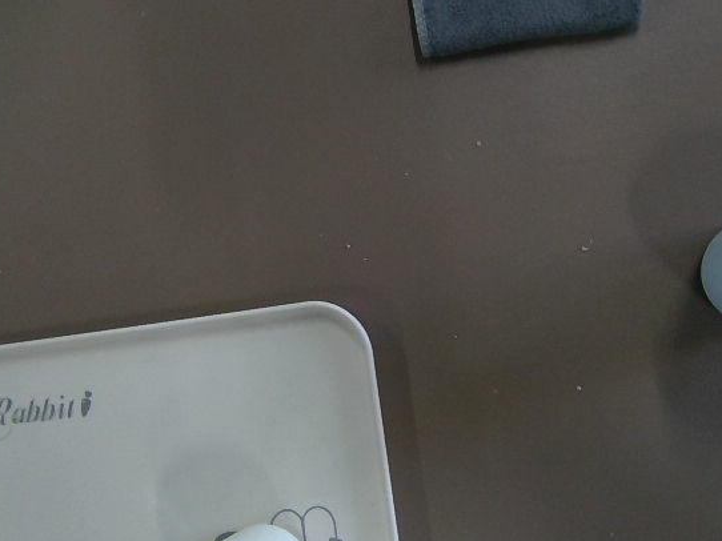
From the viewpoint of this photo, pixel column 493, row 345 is 35 centimeters away.
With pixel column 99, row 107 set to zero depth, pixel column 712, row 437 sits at -8 centimeters.
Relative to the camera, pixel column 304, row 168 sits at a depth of 37 centimeters.
